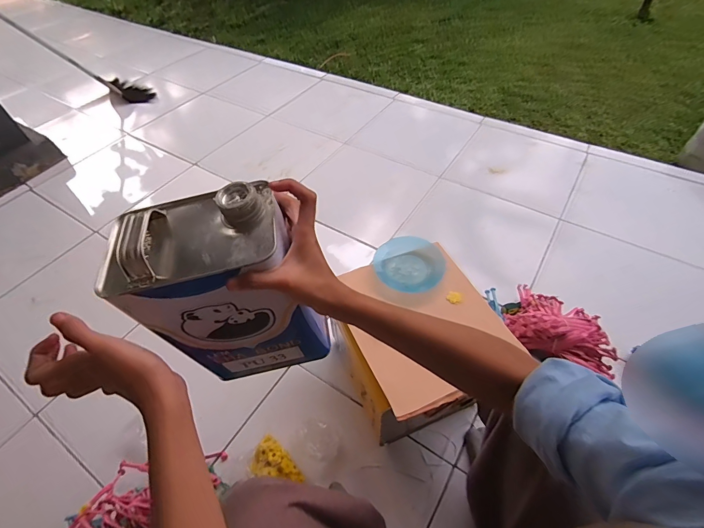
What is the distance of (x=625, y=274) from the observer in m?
1.031

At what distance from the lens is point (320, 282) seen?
0.348m

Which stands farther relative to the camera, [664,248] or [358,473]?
[664,248]

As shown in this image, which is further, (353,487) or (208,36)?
(208,36)

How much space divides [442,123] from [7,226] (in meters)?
1.588

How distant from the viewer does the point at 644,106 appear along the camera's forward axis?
70.90 inches

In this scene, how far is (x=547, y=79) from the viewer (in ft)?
6.611

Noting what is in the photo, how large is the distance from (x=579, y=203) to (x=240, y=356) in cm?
134.5

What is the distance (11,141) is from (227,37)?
170.2cm

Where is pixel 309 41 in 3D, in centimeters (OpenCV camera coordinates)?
(-27.5, -143.2, 233.2)

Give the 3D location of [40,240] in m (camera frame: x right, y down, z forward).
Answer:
(-0.960, -0.074, 1.120)

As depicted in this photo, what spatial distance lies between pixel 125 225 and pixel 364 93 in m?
1.385

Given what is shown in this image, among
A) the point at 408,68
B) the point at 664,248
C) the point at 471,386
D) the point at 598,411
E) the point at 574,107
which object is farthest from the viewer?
the point at 408,68

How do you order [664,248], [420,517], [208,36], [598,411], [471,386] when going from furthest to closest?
1. [208,36]
2. [664,248]
3. [420,517]
4. [471,386]
5. [598,411]

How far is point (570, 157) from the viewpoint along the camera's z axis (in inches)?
49.07

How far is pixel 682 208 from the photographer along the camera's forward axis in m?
1.145

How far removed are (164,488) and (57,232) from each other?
47.21 inches

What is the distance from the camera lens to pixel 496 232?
6.916ft

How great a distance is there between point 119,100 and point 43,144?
50.4 centimetres

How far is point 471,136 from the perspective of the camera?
4.859ft

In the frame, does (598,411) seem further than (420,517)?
No

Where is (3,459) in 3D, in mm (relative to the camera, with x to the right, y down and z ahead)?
(-675, 379, 703)

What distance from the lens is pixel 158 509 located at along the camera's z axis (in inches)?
10.71
